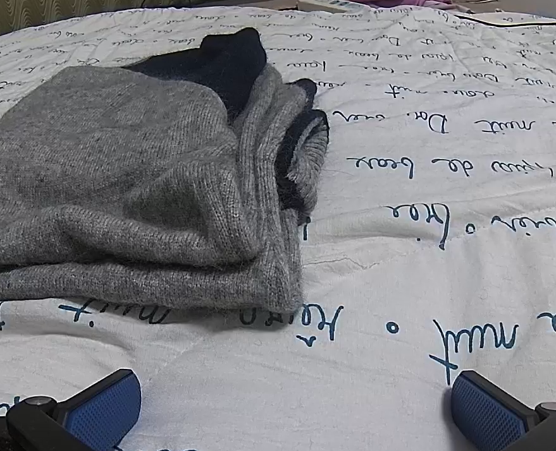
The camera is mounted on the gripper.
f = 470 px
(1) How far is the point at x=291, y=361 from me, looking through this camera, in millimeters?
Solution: 146 millimeters.
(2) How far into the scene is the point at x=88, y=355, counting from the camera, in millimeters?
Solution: Roughly 149 millimeters.
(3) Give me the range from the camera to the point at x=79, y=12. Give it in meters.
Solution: 1.016 meters or so.
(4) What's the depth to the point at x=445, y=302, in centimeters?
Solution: 16.6 centimeters from the camera.
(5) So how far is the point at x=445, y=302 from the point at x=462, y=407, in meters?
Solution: It comes to 0.054 meters.
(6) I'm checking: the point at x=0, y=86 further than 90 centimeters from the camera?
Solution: no
